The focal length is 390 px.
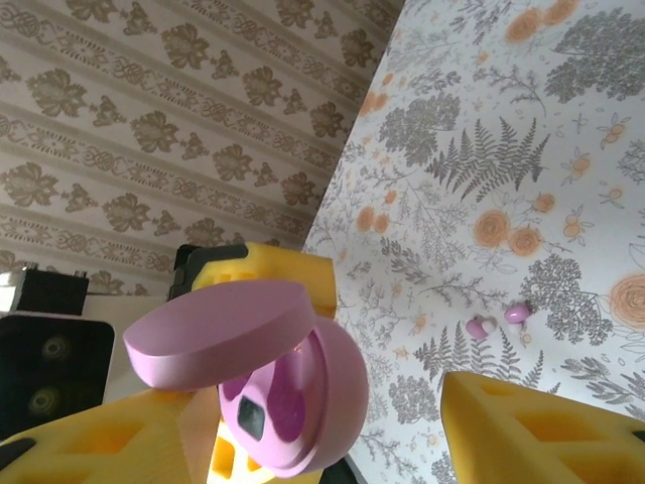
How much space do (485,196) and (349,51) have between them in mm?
446

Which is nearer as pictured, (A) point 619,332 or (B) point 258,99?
(A) point 619,332

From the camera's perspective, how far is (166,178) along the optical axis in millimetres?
659

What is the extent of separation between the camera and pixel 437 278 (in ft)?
1.469

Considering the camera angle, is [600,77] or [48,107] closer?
[600,77]

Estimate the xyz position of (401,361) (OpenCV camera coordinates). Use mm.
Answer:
(89, 140, 459)

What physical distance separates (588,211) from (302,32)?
0.550m

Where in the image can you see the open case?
(302, 403)

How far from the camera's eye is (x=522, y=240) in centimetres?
37.5

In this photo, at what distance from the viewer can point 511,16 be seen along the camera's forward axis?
0.460 m

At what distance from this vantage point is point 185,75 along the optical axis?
24.48 inches

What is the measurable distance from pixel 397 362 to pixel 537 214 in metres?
0.225

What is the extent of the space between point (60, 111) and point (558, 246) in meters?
0.660

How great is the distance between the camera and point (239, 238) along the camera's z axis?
29.49 inches

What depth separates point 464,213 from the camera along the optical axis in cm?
44.1

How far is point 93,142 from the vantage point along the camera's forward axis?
0.596m

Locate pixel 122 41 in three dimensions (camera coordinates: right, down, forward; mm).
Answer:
(-298, -293, 572)
